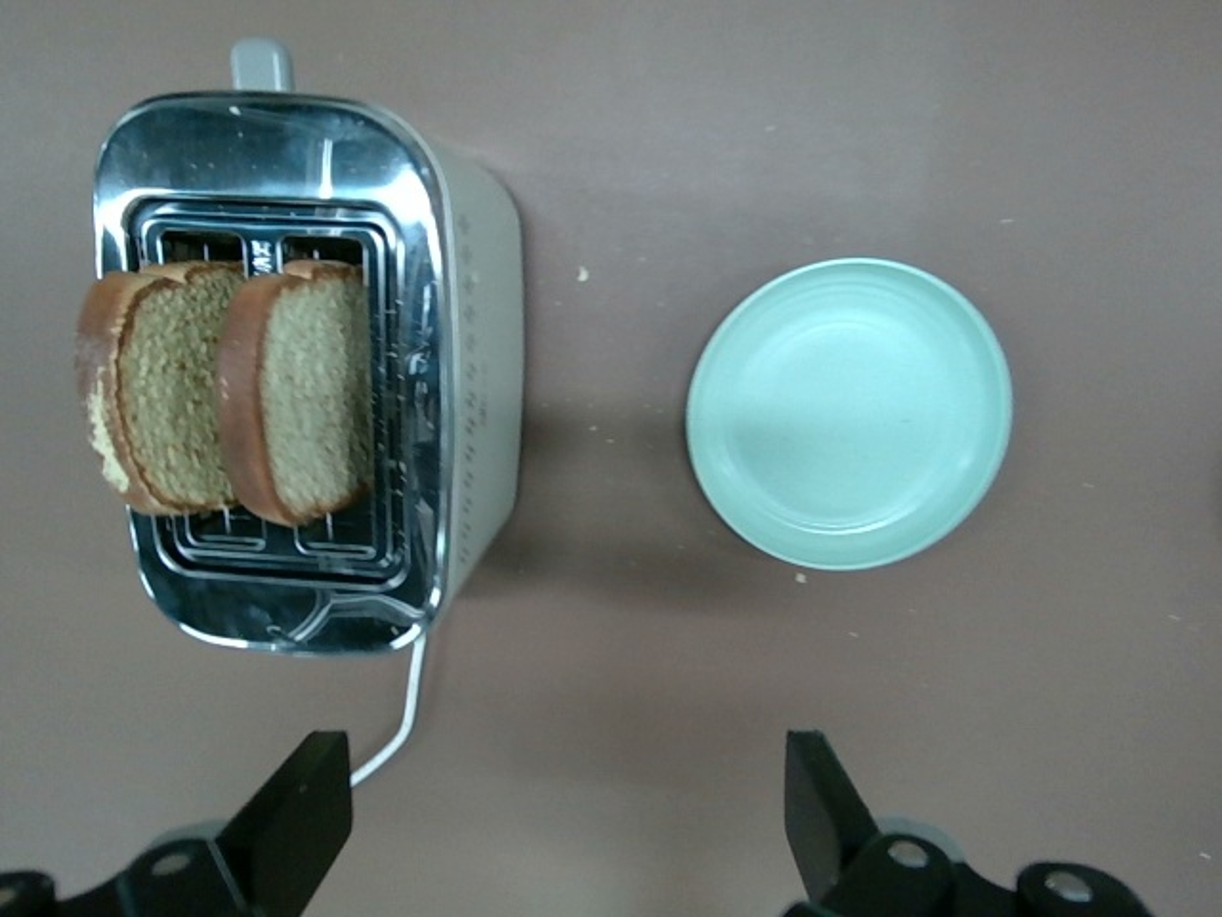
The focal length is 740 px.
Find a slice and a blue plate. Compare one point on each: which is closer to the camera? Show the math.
Slice: at (294, 400), depth ≈ 29.2 cm
Blue plate: at (850, 402), depth ≈ 47.7 cm
Depths: 29.2 < 47.7
Answer: slice
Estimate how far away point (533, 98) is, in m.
0.450
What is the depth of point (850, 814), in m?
0.115
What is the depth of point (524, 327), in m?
0.485
